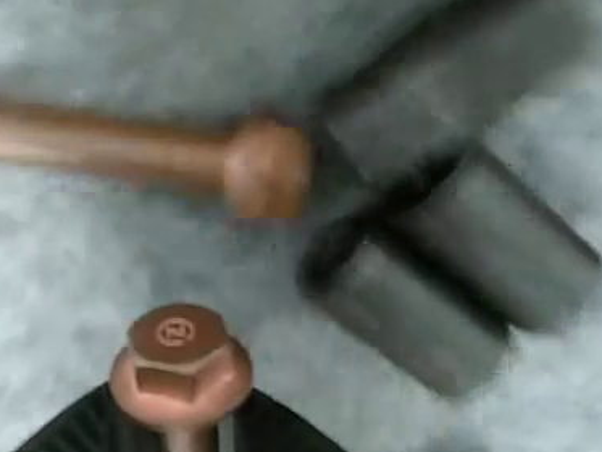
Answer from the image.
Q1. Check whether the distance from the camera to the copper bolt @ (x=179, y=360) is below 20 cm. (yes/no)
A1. yes

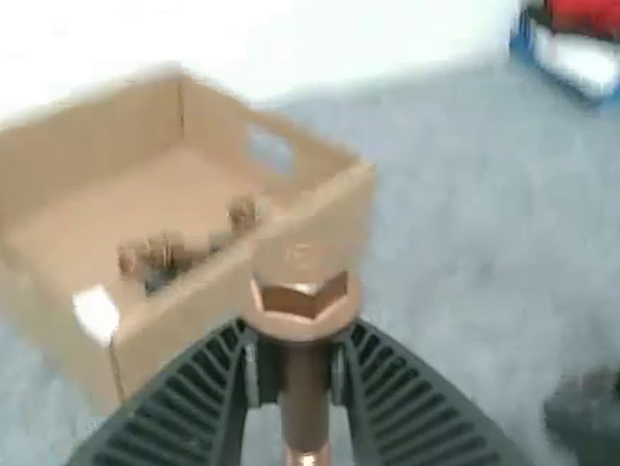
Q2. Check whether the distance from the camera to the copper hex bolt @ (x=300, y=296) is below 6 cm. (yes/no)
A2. no

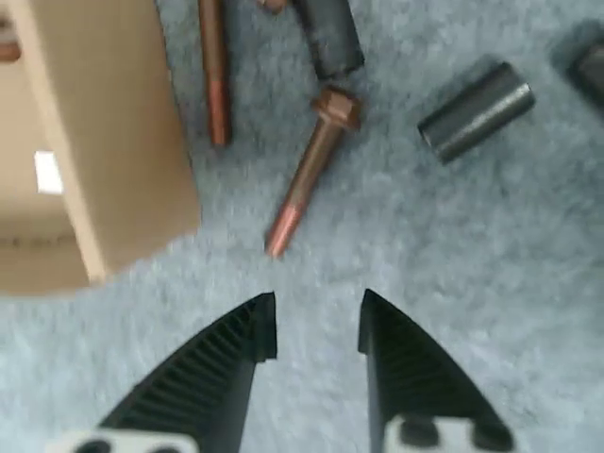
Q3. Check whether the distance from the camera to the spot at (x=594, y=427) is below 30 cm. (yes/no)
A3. yes

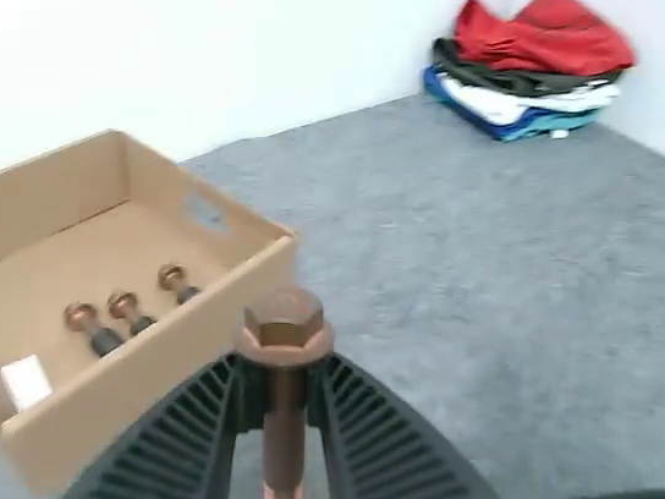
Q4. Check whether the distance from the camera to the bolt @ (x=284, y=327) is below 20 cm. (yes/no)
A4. yes

